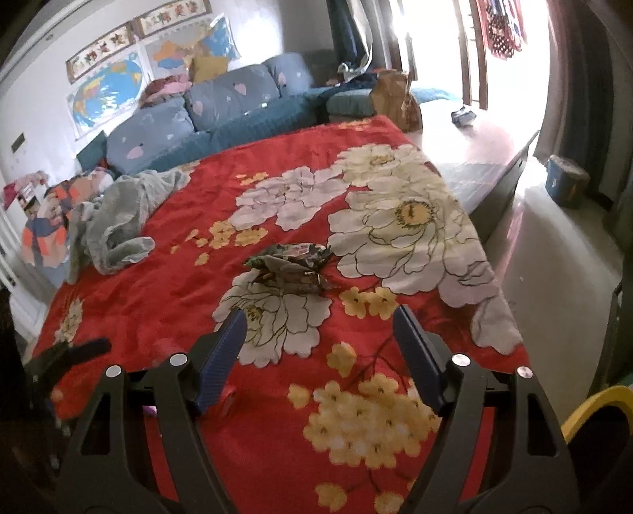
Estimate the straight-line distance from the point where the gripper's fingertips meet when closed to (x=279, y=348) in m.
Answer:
0.058

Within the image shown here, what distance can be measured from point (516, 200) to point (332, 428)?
1.488 metres

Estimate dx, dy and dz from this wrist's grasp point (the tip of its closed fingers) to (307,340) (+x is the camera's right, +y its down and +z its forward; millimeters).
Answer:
(-8, 27, 38)

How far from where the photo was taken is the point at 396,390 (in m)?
0.127

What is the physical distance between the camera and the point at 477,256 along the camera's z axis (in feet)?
0.574

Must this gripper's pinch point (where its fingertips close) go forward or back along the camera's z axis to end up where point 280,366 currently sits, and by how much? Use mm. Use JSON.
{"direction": "forward", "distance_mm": 27}

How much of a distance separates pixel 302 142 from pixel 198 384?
1.624ft

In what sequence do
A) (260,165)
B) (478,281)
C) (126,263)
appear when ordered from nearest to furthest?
(478,281) → (126,263) → (260,165)

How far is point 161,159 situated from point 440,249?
2107 millimetres

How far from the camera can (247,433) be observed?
123 mm

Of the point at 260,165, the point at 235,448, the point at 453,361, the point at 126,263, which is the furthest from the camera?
the point at 260,165

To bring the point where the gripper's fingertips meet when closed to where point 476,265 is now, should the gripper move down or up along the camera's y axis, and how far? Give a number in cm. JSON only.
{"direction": "up", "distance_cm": 2.6}

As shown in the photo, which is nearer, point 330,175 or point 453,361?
point 453,361

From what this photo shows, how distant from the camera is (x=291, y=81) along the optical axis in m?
2.172

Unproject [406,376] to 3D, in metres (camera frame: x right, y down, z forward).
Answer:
(0.057, 0.079, 0.133)

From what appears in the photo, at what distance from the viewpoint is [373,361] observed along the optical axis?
0.145 metres

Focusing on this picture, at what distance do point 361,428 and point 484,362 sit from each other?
0.090 metres

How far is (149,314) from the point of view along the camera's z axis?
214mm

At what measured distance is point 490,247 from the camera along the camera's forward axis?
33.74 inches

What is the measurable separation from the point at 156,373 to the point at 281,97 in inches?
108.15

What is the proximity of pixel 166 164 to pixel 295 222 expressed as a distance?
1870 mm

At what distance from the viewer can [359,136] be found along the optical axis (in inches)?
16.93

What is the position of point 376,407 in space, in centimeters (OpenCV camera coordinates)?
(3.6, 9.4, 12.2)

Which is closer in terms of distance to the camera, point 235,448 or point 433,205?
point 235,448

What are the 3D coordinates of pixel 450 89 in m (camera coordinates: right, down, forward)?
(1.257, -1.532, 1.673)

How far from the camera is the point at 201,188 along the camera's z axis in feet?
1.381

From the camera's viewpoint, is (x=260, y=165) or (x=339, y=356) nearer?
(x=339, y=356)
